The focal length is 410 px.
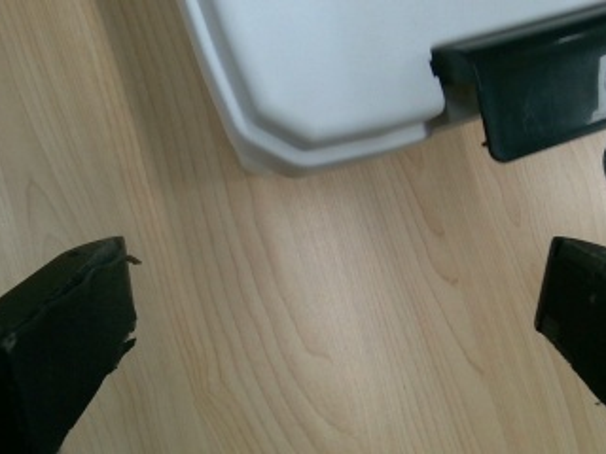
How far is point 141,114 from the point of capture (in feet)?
0.76

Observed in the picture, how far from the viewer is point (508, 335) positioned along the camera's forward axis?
28.0 cm

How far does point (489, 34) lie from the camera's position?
0.11 meters

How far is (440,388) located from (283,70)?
9.50 inches

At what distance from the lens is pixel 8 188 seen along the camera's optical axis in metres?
0.22

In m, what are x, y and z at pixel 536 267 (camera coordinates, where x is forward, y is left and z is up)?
(0.285, -0.162, -0.028)

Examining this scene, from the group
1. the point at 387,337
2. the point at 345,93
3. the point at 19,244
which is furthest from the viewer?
the point at 387,337

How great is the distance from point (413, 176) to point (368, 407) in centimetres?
15.0

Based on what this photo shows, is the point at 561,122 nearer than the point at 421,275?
Yes

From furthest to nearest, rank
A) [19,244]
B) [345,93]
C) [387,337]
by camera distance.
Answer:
[387,337] > [19,244] > [345,93]

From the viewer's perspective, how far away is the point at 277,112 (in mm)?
104

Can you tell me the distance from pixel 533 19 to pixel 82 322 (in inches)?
5.39

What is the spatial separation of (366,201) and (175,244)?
11.9 centimetres

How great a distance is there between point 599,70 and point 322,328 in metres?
0.19

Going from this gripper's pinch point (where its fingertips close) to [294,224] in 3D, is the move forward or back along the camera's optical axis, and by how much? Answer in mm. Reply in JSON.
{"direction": "forward", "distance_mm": 138}

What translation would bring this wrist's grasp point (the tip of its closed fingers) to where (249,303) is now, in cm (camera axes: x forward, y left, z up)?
(13.2, 4.0, -3.9)

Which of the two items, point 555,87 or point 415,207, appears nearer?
point 555,87

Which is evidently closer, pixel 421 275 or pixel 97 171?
pixel 97 171

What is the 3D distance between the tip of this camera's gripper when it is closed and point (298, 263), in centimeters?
14.0

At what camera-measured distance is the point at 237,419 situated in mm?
244

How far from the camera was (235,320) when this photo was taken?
243 millimetres

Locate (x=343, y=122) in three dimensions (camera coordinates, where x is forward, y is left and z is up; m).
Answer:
(0.106, -0.010, 0.027)

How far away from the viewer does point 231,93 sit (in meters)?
0.11

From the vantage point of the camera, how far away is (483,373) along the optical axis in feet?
0.91

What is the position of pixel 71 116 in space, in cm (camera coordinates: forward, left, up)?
(22.5, 12.8, 6.1)

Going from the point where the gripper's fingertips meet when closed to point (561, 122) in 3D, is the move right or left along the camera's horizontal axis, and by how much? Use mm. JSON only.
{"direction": "right", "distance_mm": 60}

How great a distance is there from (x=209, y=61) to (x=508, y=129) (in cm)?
8.0
